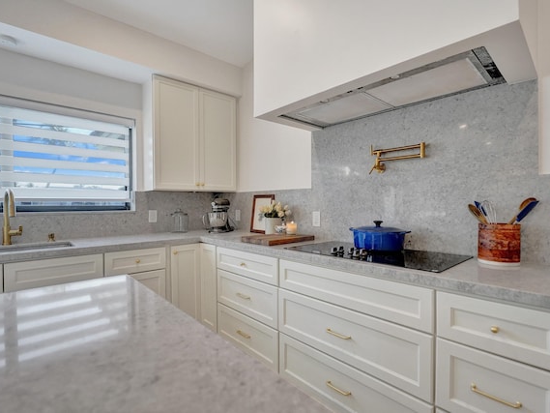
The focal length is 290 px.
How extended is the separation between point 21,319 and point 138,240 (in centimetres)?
160

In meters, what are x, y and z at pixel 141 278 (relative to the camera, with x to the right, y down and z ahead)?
(-0.99, 0.53, 2.18)

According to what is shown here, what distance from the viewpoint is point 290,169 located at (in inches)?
101

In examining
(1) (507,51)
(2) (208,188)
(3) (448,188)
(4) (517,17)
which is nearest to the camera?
(4) (517,17)

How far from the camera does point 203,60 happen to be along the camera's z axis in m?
2.76

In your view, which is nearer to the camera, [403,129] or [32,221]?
[403,129]

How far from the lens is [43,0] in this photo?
76.3 inches

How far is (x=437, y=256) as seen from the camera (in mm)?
1533

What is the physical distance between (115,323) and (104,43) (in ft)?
7.57

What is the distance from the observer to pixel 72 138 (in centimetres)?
244

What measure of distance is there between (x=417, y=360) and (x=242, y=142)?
248 centimetres

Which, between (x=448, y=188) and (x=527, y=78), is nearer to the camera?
(x=527, y=78)

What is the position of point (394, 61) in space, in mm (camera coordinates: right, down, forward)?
(497, -601, 1224)

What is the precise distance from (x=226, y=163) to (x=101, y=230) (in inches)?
50.9

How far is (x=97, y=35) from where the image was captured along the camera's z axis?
2.16 metres

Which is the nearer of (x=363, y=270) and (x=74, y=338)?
(x=74, y=338)

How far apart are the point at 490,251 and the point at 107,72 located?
9.75 feet

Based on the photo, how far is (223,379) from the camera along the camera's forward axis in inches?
18.4

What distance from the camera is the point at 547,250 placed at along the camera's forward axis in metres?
1.33

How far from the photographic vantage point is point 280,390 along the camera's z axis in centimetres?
44

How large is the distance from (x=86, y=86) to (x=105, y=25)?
1.79 feet

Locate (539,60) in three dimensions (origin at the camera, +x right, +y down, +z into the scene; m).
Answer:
(1.20, -0.66, 1.35)

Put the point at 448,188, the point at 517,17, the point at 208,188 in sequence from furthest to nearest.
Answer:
the point at 208,188
the point at 448,188
the point at 517,17
